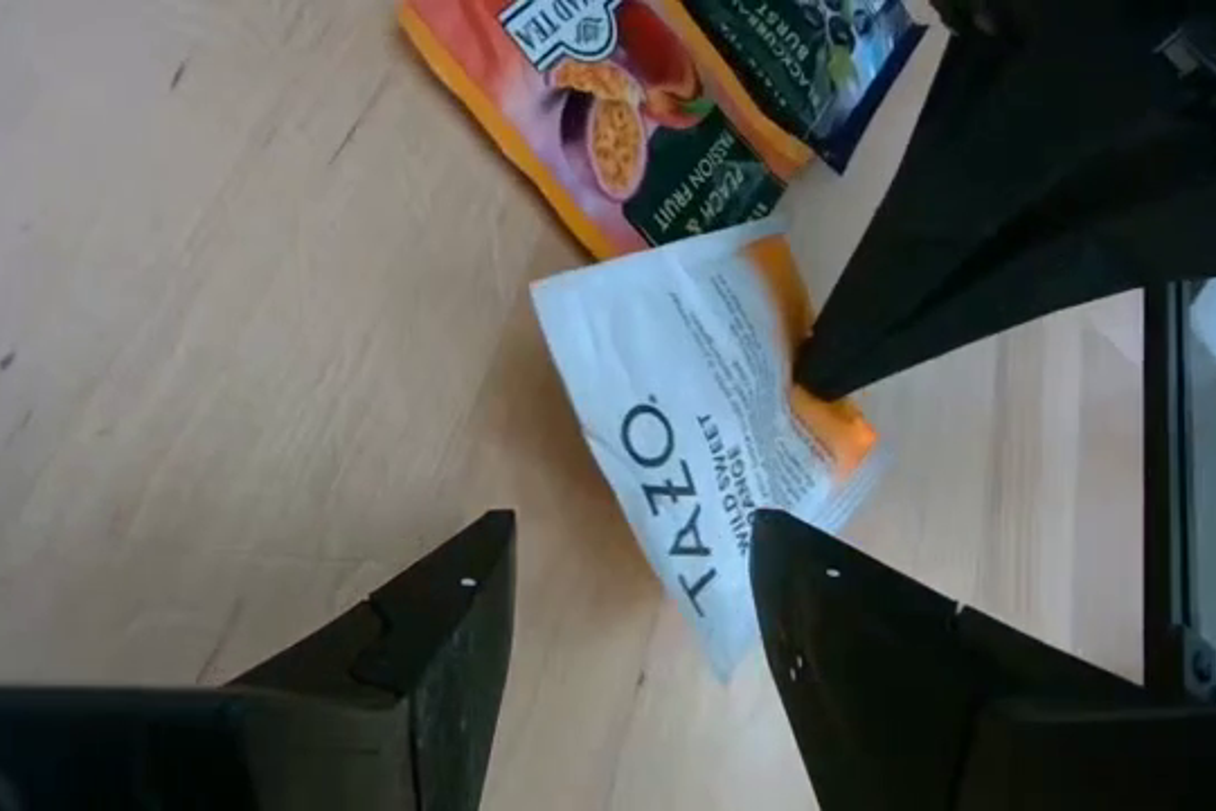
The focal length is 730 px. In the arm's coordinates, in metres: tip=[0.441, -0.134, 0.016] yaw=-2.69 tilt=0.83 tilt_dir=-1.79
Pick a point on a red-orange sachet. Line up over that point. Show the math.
Red-orange sachet: at (595, 113)
Going straight down, the gripper lands at: (558, 546)
Offset right in the image ≈ 0.004 m
Offset up in the image ≈ 0.080 m
Image right, in the arm's axes = (cos(yaw), sin(yaw)) = (cos(-2.69), sin(-2.69)) = (-0.900, -0.436)
Image up, in the arm's axes = (-sin(yaw), cos(yaw)) = (0.436, -0.900)
Move = offset right * image right + offset up * image up = 0.004 * (-0.900, -0.436) + 0.080 * (0.436, -0.900) = (0.031, -0.074) m
Target = tip + move = (0.441, -0.134) + (0.031, -0.074) = (0.472, -0.208) m
Distance to move = sqrt(0.031^2 + (-0.074)^2) = 0.080 m
Already lined up (within 0.02 m)? 0.080 >= 0.02, so no
